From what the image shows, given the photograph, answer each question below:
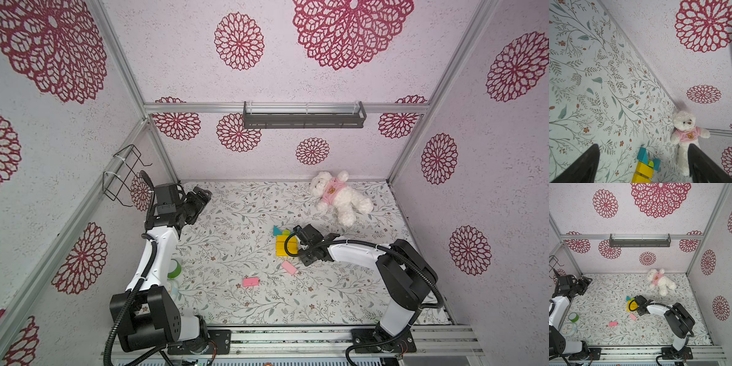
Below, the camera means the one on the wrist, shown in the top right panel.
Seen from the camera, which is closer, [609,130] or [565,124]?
[565,124]

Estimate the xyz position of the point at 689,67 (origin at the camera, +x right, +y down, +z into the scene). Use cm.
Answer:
(22.7, -10.3, 46.6)

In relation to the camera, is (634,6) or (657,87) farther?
(657,87)

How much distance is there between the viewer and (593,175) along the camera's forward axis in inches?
3.32

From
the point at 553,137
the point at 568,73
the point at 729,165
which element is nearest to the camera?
the point at 553,137

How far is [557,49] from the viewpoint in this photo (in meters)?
0.262

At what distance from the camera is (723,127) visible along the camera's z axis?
2.457ft

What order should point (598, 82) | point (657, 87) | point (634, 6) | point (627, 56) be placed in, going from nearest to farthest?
1. point (598, 82)
2. point (634, 6)
3. point (627, 56)
4. point (657, 87)

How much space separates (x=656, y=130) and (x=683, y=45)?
37.0cm

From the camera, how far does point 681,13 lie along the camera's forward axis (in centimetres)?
31.6

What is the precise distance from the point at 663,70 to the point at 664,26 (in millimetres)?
213

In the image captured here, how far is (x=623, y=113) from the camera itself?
1.236 feet

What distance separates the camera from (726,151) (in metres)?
0.730

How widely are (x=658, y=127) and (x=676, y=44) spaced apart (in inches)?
14.37

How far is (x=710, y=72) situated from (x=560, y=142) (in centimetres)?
56.7

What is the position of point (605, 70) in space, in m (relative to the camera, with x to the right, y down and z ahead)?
(-0.115, -0.064, 0.348)

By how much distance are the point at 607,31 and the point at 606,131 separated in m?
0.317

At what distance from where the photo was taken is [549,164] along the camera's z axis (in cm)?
23.0

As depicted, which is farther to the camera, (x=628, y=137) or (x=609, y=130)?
(x=628, y=137)

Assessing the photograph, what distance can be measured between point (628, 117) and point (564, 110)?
0.194 meters

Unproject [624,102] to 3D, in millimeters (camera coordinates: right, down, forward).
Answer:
(-59, 36, 385)

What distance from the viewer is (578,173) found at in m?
0.066

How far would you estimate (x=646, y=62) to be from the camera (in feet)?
1.723
